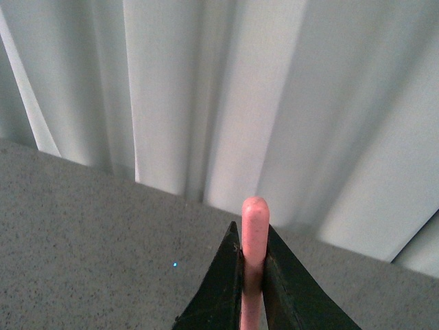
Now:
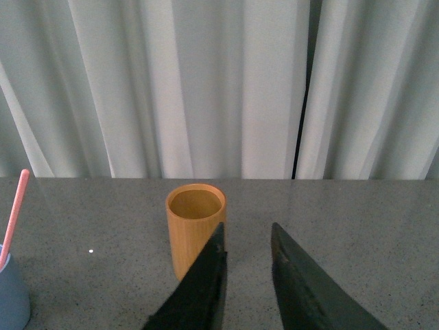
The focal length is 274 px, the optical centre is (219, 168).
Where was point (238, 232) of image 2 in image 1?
out of view
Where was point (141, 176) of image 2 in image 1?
[175, 190]
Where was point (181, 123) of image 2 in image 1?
[255, 139]
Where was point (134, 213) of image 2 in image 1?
[150, 264]
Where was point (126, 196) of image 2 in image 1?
[146, 223]
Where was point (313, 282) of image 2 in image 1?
on the gripper
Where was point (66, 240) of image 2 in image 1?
[37, 293]
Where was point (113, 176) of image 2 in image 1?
[137, 180]
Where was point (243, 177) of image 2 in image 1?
[323, 233]
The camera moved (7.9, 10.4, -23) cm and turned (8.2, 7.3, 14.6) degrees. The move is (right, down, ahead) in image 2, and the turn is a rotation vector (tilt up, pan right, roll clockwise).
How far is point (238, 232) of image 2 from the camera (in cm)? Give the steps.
In image 1: out of view, so can't triangulate
Depth by eye ~ 49.3 cm
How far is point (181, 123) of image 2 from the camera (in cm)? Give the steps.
In image 1: (255, 139)
Lens distortion: small
With the camera's turn undone = (255, 139) rotated by (-8.2, -7.3, -14.6) degrees = (217, 174)
Shift in y = 174 - 123 = 51 px
Pixels from centre = 174 - 168 = 6 px
Depth = (focal length * move down - pixels from centre * move ahead) / shift = (274 * 10.4 - 6 * (-23)) / 51 = (2849.6 - (-138)) / 51 = 2987.6 / 51 = 58.6 cm
